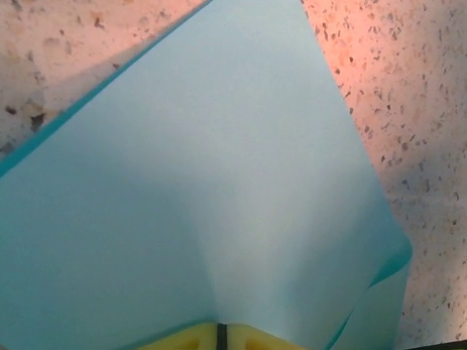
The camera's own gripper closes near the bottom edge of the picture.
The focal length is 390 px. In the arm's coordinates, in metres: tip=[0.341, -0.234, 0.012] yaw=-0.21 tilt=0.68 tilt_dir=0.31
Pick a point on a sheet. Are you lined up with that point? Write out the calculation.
Sheet: pixel (198, 211)
Spot straight below the gripper: (219, 341)
Error right in the picture ~ -0.006 m
Error up in the picture ~ 0.032 m
Picture right, in the arm's axes = (cos(yaw), sin(yaw)) = (cos(-0.21), sin(-0.21)) = (0.978, -0.208)
Picture up, in the arm's axes = (-sin(yaw), cos(yaw)) = (0.208, 0.978)
Move = error right * picture right + error up * picture up = -0.006 * (0.978, -0.208) + 0.032 * (0.208, 0.978) = (0.001, 0.033) m
New position = tip + move = (0.341, -0.234) + (0.001, 0.033) = (0.342, -0.201) m
Distance to move = sqrt(0.001**2 + 0.033**2) = 0.033 m
Lined up (within 0.02 m)? 0.033 >= 0.02, so no
